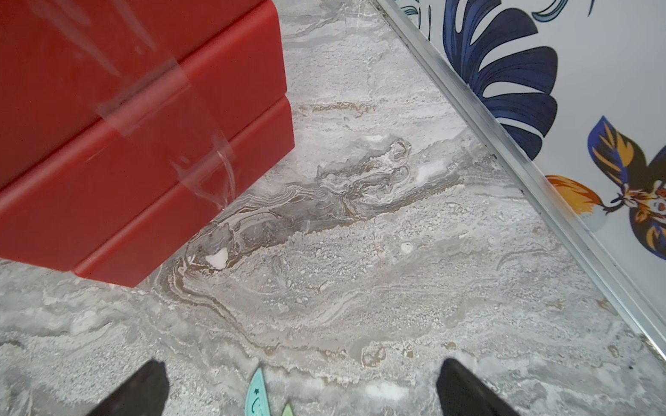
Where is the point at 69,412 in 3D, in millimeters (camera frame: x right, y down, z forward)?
(-217, 158, 211)

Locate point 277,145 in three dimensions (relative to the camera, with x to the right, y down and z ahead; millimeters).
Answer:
(-56, -57, 280)

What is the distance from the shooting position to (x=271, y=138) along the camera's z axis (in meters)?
0.262

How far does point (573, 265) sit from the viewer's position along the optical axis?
282 millimetres

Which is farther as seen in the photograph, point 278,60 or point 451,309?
point 451,309

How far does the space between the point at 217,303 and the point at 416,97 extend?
0.987 ft

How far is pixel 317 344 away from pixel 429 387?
0.095m

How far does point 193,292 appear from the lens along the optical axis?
0.253m

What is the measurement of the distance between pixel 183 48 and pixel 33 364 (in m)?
0.285

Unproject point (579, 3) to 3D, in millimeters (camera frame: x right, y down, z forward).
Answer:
(206, -160, 269)

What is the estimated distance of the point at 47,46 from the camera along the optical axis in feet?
0.341

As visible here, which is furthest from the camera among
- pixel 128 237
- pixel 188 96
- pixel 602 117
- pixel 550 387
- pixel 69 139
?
pixel 602 117

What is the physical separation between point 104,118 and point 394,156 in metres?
0.257

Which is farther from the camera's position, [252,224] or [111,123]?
[252,224]

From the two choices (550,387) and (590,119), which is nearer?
(550,387)

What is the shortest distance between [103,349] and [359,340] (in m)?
0.224

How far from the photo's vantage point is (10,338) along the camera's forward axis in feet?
0.743

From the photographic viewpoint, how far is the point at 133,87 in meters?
0.140

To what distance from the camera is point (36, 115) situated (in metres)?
0.114

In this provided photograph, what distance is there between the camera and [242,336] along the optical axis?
242 mm

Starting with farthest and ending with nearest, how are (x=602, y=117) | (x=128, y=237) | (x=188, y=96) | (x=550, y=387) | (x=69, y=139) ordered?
(x=602, y=117) → (x=550, y=387) → (x=128, y=237) → (x=188, y=96) → (x=69, y=139)

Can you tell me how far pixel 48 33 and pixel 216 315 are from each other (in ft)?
0.694

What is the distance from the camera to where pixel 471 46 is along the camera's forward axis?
381 mm
